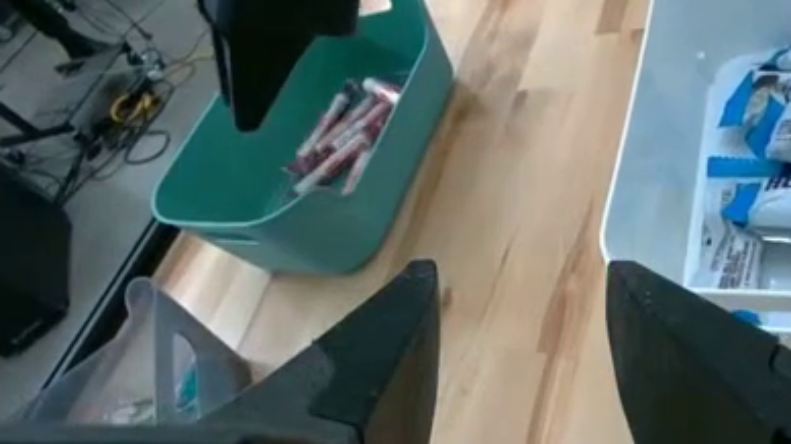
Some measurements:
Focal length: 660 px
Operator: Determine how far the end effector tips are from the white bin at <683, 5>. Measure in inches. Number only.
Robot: 10.1
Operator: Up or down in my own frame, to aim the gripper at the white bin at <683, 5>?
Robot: up
